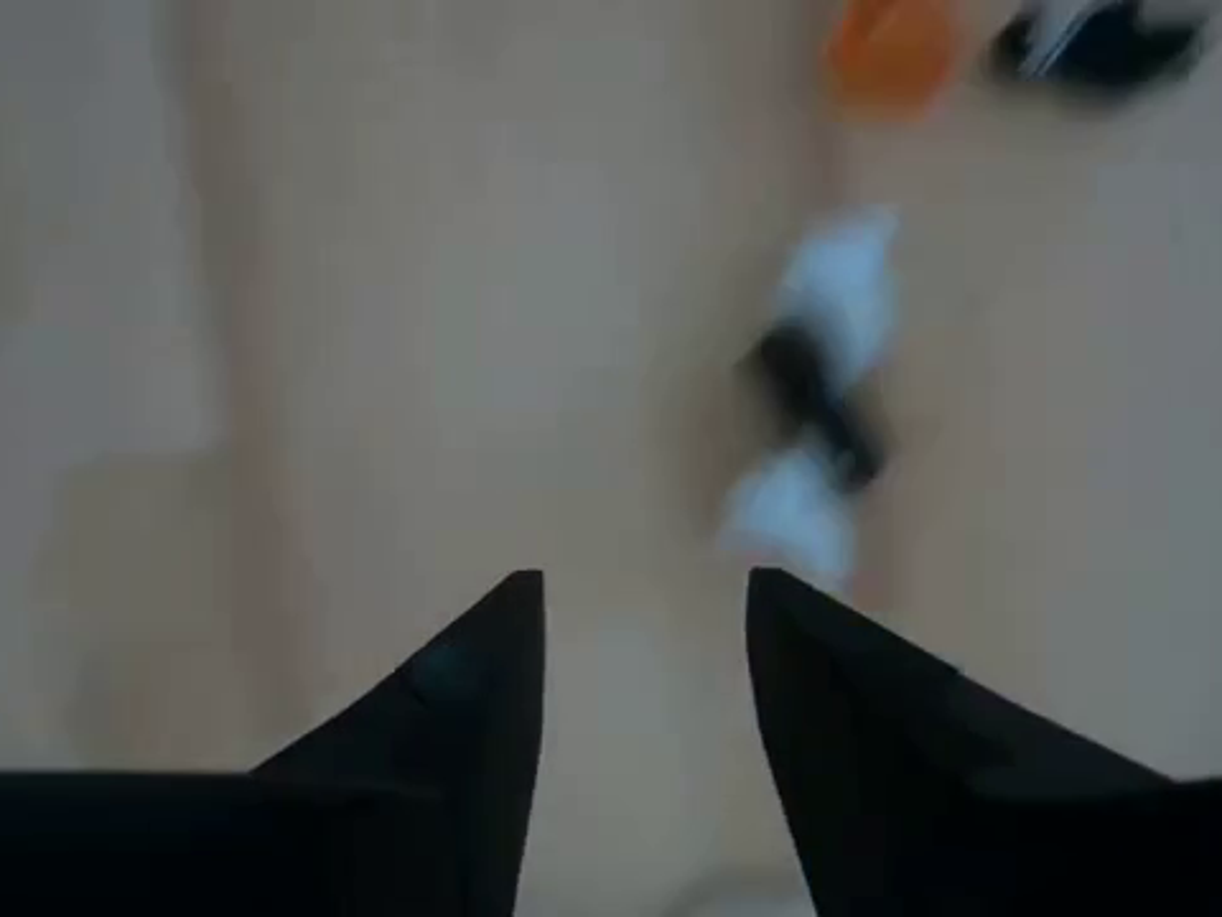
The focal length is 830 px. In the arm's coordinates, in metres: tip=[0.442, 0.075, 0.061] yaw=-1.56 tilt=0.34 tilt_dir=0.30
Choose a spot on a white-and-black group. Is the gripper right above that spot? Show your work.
White-and-black group: pixel (815, 383)
Spot straight below the gripper: (646, 542)
Offset right in the picture: about 0.033 m
Offset up in the picture: about 0.033 m
Picture right, in the arm's axes = (cos(yaw), sin(yaw)) = (cos(-1.56), sin(-1.56)) = (0.011, -1.000)
Picture up, in the arm's axes = (-sin(yaw), cos(yaw)) = (1.000, 0.011)
Move = offset right * picture right + offset up * picture up = 0.033 * (0.011, -1.000) + 0.033 * (1.000, 0.011) = (0.033, -0.033) m
Goal = tip + move = (0.442, 0.075) + (0.033, -0.033) = (0.475, 0.042) m
Distance to move = sqrt(0.033^2 + (-0.033)^2) = 0.047 m
Lined up (within 0.02 m)? 0.047 >= 0.02, so no
